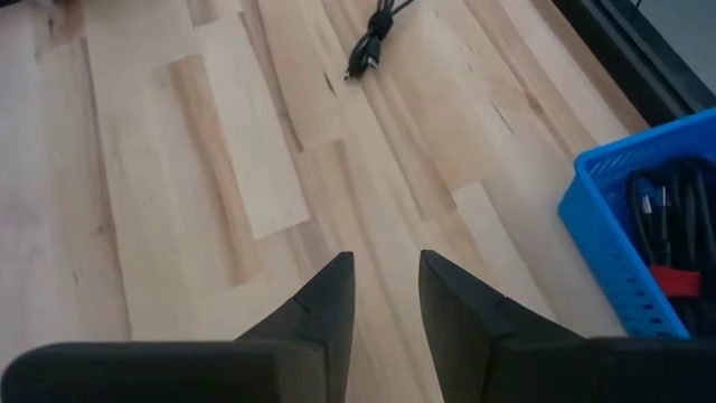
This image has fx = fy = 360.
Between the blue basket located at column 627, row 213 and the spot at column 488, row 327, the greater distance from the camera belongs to the blue basket located at column 627, row 213.
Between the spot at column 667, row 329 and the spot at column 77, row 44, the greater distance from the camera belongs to the spot at column 77, row 44.
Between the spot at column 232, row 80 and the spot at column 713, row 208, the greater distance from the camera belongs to the spot at column 232, row 80.
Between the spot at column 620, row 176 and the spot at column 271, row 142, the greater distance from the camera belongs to the spot at column 271, row 142.
